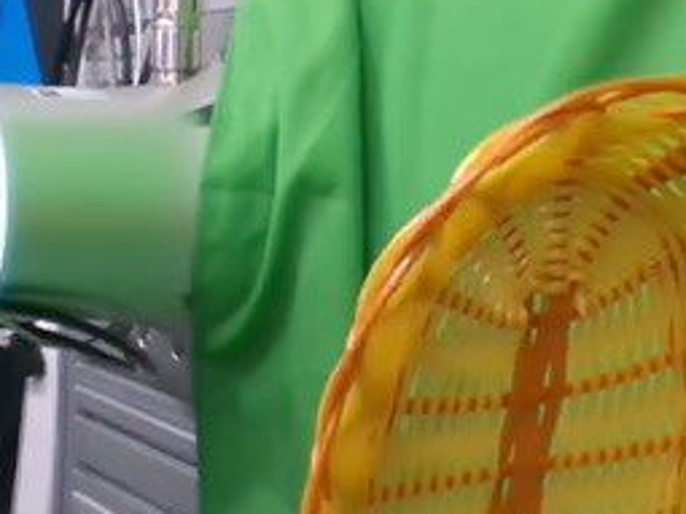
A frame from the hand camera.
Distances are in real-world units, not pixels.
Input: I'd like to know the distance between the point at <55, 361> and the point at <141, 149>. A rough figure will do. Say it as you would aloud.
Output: Forty-six centimetres
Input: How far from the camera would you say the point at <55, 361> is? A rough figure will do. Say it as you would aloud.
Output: One hundred three centimetres
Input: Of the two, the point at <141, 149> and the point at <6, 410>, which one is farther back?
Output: The point at <6, 410>
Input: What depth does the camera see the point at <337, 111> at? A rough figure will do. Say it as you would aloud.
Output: Fifty-nine centimetres
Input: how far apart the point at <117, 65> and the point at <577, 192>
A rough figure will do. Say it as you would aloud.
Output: Sixty-four centimetres
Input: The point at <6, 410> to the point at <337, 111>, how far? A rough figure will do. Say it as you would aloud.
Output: Seventy-one centimetres
